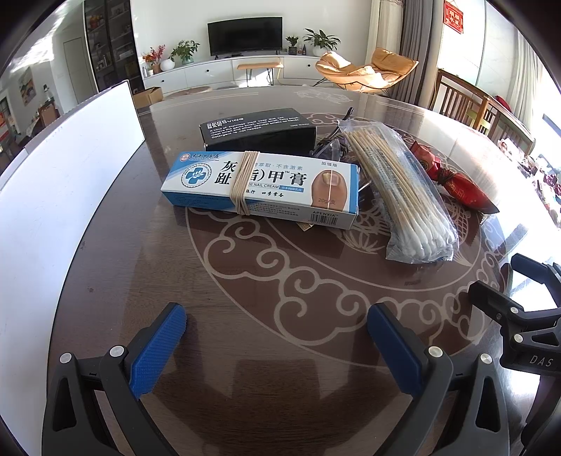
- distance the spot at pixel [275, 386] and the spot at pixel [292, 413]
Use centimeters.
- around 1.8 cm
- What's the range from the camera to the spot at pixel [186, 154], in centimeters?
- around 15.7 cm
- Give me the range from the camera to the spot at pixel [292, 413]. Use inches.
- around 3.3 in
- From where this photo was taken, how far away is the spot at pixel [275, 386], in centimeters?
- around 9.3 cm
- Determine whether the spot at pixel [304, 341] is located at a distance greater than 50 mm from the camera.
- yes
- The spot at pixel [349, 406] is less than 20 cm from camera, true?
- yes
